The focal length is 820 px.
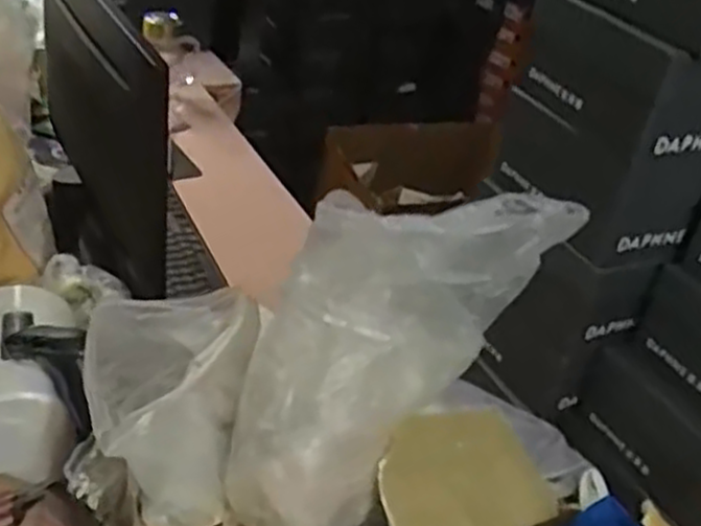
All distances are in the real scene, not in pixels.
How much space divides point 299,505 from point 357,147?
157.2 cm

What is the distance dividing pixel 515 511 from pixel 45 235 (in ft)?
2.052

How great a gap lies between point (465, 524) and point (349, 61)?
1.457 m

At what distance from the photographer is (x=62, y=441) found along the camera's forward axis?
0.749 metres

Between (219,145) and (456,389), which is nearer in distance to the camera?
(456,389)

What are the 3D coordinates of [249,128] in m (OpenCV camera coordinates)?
(-0.241, -0.317, 1.945)

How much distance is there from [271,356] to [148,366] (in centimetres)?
10.8

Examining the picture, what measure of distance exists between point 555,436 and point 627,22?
0.380 meters

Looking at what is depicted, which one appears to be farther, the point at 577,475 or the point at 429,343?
the point at 577,475

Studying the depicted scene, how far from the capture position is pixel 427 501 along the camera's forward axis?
0.709m

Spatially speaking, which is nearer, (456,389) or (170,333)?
(170,333)

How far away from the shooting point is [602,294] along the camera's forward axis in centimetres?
76.9

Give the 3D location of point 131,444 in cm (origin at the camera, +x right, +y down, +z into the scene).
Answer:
(-15.9, 13.2, 57.5)

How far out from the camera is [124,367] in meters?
0.641

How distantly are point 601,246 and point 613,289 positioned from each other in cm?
5.3

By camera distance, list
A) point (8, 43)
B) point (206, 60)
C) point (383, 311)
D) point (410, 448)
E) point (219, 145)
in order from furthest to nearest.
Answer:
point (206, 60), point (219, 145), point (8, 43), point (410, 448), point (383, 311)

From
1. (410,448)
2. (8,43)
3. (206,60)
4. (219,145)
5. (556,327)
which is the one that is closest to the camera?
(410,448)

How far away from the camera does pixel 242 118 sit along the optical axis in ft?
6.230

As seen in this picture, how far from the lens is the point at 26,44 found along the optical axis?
125.6 centimetres

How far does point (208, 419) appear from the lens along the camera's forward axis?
687 millimetres

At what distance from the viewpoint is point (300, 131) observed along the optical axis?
2.076 m

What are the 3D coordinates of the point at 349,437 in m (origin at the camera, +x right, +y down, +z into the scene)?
(-0.001, 0.132, 0.615)

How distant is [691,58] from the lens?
63.7cm
